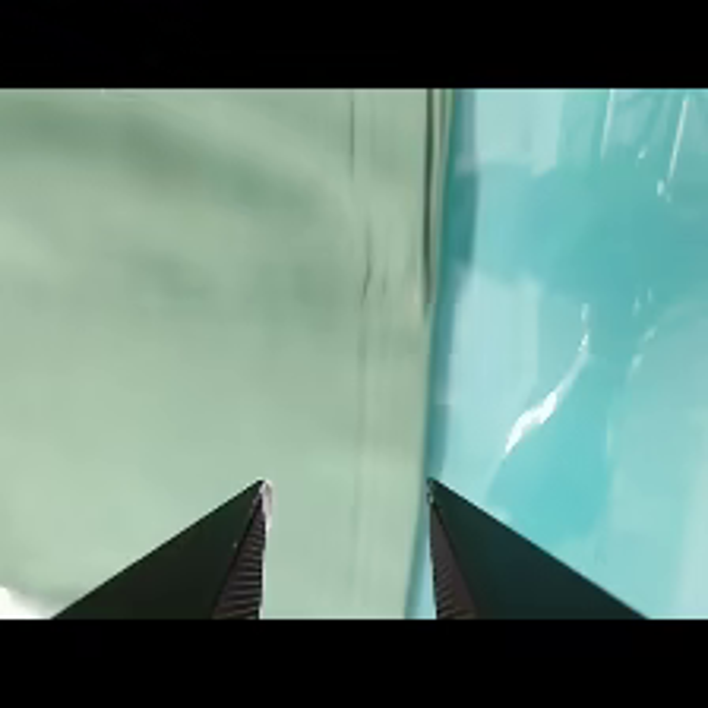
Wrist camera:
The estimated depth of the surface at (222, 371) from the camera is 28.0 centimeters.
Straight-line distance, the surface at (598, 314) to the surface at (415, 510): 10.2 centimeters.
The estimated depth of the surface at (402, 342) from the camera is 25.2 centimeters.
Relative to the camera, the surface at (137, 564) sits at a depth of 12.2 centimeters.
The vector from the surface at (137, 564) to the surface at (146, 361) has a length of 17.6 centimeters.
